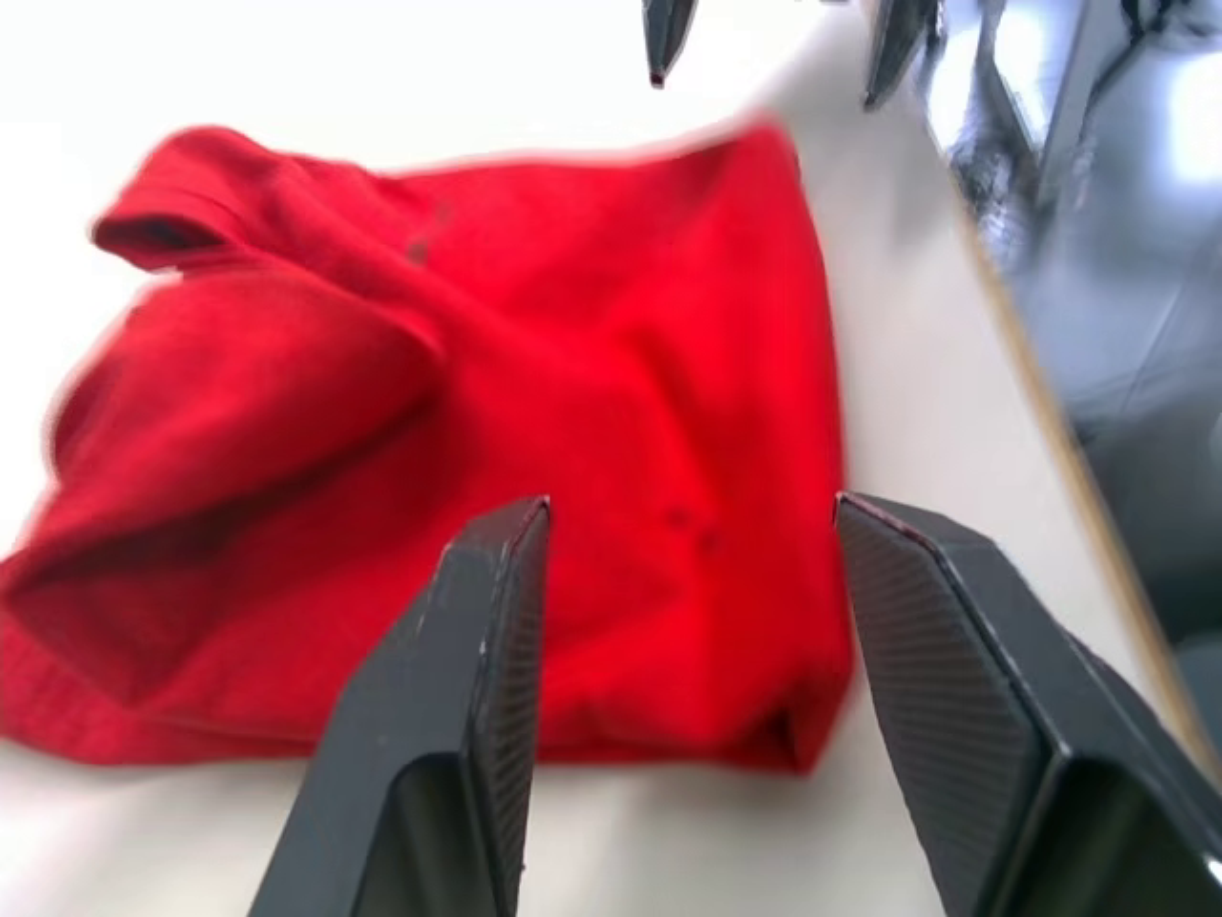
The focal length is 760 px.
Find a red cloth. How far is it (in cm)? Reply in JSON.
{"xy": [558, 352], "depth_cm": 18.5}
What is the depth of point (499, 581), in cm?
7.1
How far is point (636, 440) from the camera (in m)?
0.17
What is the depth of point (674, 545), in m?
0.15
